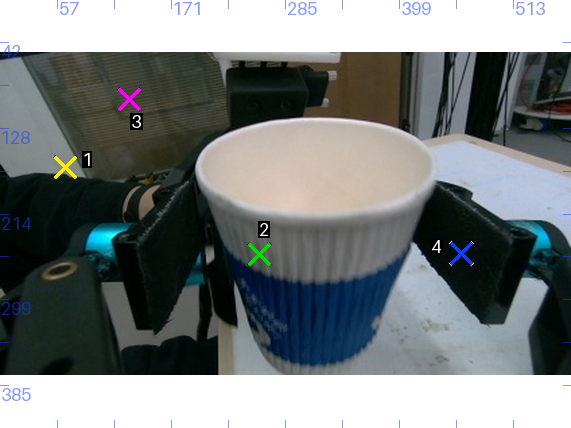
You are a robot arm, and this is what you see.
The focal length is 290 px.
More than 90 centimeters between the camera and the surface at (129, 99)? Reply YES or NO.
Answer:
YES
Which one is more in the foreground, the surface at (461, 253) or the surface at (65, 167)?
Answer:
the surface at (461, 253)
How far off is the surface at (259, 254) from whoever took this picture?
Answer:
roughly 7.0 centimeters
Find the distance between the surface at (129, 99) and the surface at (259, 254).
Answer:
roughly 234.3 centimeters
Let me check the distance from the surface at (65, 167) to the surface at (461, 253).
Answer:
roughly 252.1 centimeters
